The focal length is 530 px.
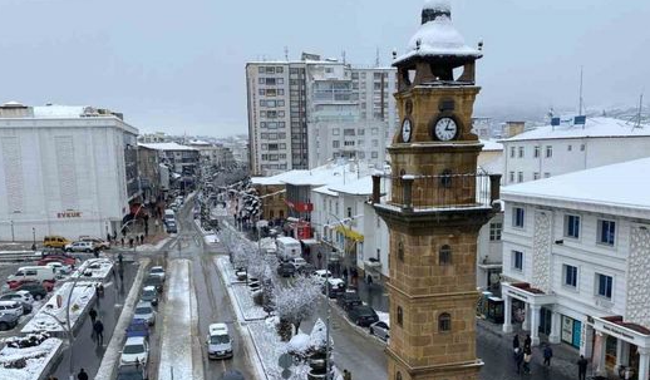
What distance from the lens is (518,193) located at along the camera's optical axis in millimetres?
30887

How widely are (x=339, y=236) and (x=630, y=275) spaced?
35.6 meters

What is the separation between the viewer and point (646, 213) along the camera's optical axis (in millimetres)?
22831

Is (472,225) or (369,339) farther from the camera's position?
(369,339)

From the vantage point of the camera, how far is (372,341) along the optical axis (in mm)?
31413

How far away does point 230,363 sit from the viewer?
28159mm

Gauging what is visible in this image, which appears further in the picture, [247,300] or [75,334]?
[247,300]

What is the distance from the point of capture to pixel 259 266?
4352cm

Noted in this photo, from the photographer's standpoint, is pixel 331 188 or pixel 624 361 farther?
pixel 331 188

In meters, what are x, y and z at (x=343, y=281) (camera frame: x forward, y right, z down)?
(42.85, 1.46, 7.36)

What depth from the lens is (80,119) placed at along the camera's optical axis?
2566 inches

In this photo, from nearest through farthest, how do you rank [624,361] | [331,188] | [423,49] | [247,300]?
1. [423,49]
2. [624,361]
3. [247,300]
4. [331,188]

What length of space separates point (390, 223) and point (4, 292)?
129ft

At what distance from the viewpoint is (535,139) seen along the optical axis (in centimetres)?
5249

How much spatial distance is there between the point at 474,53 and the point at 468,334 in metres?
7.59

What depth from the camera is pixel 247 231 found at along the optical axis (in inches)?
2962

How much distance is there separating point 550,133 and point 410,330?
140 ft

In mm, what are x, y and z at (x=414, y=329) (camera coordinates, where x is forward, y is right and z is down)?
(14350, 2410, 3744)

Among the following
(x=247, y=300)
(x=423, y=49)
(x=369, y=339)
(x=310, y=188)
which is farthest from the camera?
(x=310, y=188)

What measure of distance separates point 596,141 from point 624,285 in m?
25.4

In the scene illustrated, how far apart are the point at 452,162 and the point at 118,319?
97.6ft

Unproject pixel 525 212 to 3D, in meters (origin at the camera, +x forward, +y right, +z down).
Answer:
(31.76, 11.90, 1.34)

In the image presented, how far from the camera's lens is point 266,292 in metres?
38.4
